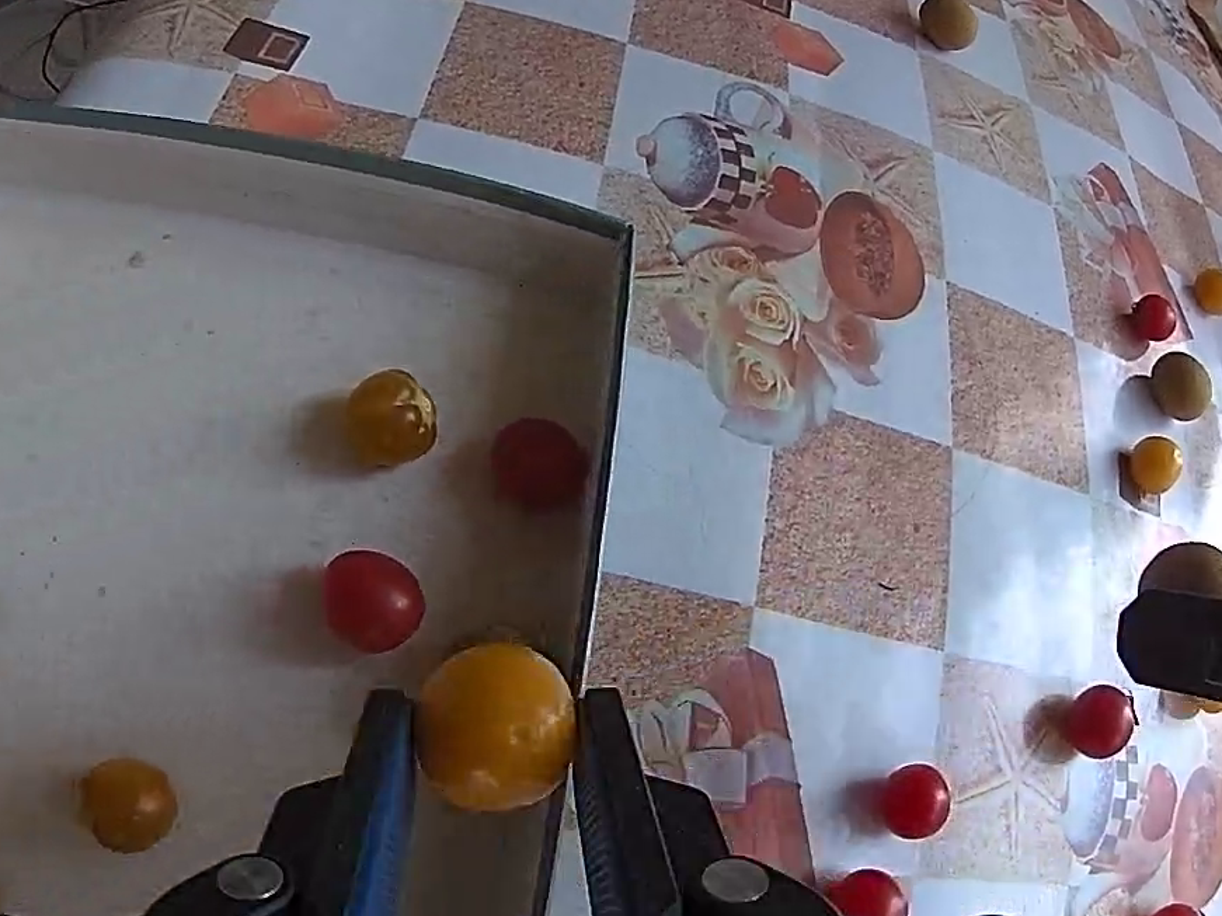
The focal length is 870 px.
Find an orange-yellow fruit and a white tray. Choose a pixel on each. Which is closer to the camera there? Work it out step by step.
Orange-yellow fruit: pixel (498, 734), depth ~ 11.0 cm
White tray: pixel (84, 341), depth ~ 21.6 cm
Depths: 11.0 < 21.6
Answer: orange-yellow fruit
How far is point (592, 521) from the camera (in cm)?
19.1
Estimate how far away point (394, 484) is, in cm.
21.8
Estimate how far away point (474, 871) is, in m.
0.190
